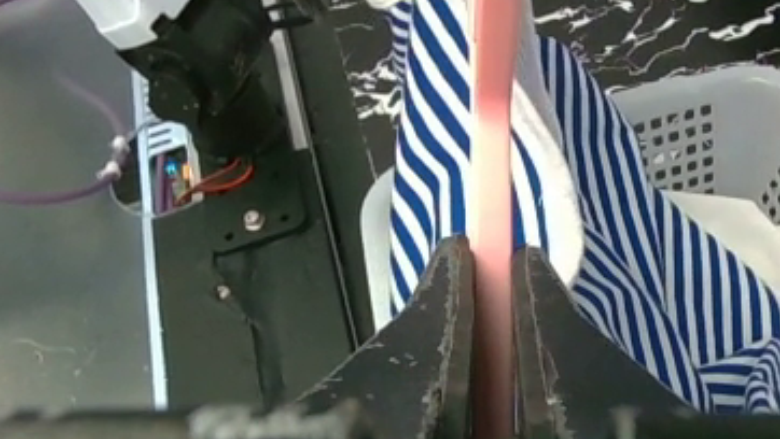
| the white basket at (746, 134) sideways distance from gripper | 145 millimeters right |
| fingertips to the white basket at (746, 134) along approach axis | 249 millimeters |
